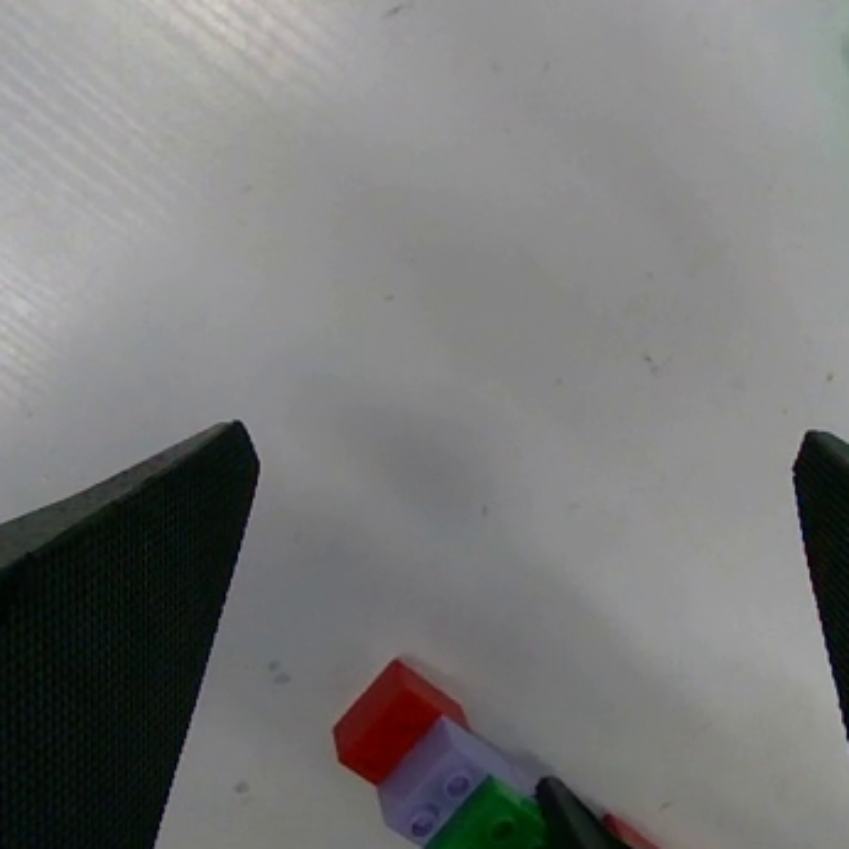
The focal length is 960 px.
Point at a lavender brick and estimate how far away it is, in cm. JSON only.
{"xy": [450, 761], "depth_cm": 29.6}
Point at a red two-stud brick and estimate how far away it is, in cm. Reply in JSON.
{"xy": [401, 705], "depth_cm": 30.9}
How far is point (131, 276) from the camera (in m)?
0.28
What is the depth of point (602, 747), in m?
0.36
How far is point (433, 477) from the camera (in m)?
0.32
